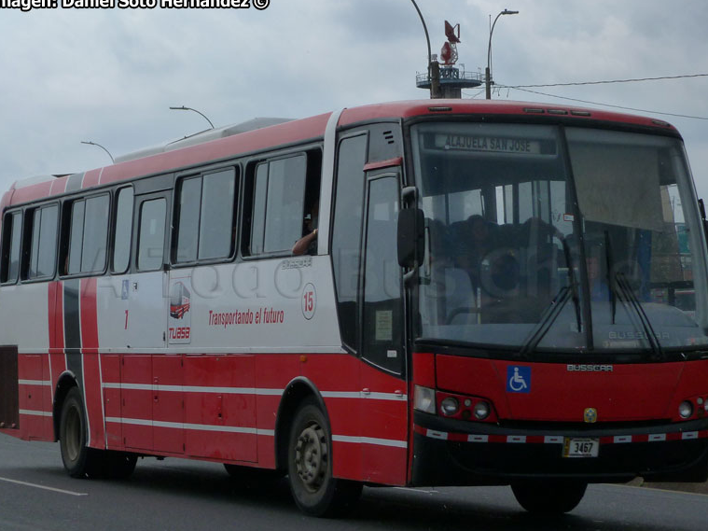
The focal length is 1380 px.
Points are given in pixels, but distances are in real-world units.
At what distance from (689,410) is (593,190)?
179 centimetres

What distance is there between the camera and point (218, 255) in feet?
43.2

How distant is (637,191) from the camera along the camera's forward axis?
10647 mm

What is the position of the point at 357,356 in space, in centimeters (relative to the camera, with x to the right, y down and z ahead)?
(3, 71, 1072)

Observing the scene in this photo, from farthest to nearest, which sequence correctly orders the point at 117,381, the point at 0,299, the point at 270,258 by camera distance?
1. the point at 0,299
2. the point at 117,381
3. the point at 270,258

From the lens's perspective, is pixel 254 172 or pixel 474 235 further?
pixel 254 172

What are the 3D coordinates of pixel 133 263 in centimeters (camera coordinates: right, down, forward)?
(-240, -2, 1505)

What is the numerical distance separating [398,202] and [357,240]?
2.35ft

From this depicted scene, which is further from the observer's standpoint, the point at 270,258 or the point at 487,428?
the point at 270,258

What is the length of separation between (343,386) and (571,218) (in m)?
2.24

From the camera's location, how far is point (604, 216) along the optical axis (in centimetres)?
1037

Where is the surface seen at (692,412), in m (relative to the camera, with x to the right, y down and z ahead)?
(2.54, 1.11, 10.34)

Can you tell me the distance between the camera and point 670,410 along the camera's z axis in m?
10.2

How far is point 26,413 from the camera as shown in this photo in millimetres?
17689

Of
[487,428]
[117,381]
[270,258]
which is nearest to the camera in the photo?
[487,428]

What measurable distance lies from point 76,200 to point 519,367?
8.56m

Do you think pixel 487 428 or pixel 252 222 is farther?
pixel 252 222

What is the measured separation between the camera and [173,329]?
13930 mm

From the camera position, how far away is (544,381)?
9825 mm

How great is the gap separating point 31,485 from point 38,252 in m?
4.06

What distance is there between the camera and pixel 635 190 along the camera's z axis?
34.9 feet

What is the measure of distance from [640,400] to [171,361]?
5542 mm

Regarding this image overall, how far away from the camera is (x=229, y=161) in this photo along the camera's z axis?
13190 mm
